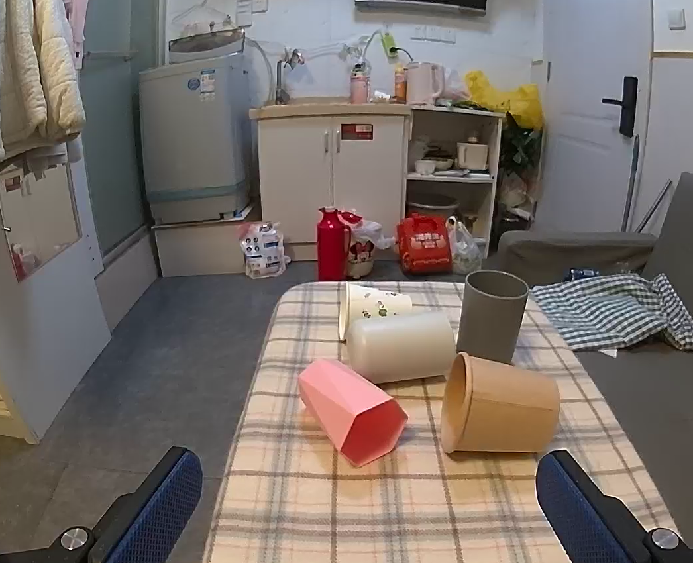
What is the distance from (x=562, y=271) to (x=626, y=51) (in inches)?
41.53

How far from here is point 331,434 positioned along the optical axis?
0.318 m

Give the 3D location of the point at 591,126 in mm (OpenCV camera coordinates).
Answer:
(1101, -755, 1531)

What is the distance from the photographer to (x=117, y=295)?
159.5 cm

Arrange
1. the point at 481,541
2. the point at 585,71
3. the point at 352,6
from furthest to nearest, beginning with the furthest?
the point at 352,6 → the point at 585,71 → the point at 481,541

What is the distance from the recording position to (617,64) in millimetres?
1260

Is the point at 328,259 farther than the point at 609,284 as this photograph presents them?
Yes

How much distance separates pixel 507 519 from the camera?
10.38 inches

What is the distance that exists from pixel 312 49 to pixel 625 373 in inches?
84.66

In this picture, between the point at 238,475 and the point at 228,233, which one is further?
the point at 228,233

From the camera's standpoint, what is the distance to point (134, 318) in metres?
1.621

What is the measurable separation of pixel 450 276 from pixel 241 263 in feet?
3.405

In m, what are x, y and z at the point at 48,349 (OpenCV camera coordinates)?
(-0.974, 0.182, 1.053)

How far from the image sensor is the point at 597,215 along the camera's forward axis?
60.91 inches

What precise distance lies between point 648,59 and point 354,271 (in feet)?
5.260

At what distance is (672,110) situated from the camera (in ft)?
3.241

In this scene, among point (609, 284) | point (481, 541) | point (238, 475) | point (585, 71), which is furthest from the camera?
point (585, 71)

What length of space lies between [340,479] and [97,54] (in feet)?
5.965

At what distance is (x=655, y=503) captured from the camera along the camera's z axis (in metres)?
0.248

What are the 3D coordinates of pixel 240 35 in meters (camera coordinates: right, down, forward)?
(-0.594, -1.380, 1.910)

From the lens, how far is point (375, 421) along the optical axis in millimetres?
316

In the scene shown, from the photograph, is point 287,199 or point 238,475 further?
point 287,199

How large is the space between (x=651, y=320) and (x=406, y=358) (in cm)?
82.6
